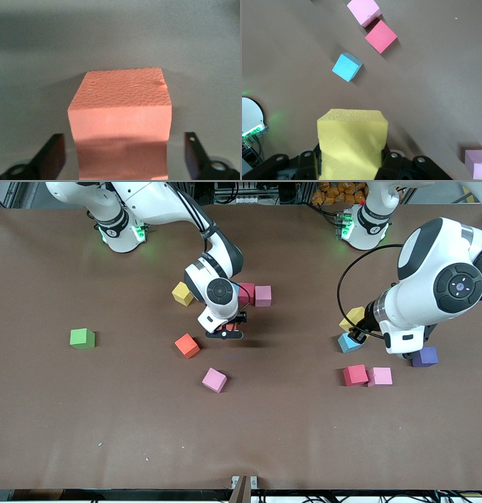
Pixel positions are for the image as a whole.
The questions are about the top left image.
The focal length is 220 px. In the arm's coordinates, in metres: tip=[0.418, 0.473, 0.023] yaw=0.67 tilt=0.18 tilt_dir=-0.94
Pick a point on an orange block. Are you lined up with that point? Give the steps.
Orange block: at (120, 119)
Going straight down, the gripper lands at: (125, 136)
Error right in the picture ≈ 0.000 m
Error up in the picture ≈ 0.038 m
Picture right, in the arm's axes = (cos(yaw), sin(yaw)) = (cos(0.67), sin(0.67)) = (0.784, 0.621)
Picture up, in the arm's axes = (-sin(yaw), cos(yaw)) = (-0.621, 0.784)
Move = error right × picture right + error up × picture up = 0.000 × (0.784, 0.621) + 0.038 × (-0.621, 0.784) = (-0.024, 0.030) m
New position = tip + move = (0.418, 0.473) + (-0.024, 0.030) = (0.394, 0.503) m
Length of the move = √((-0.024)² + 0.030²) = 0.038 m
Lined up (within 0.02 m)? 0.038 ≥ 0.02, so no
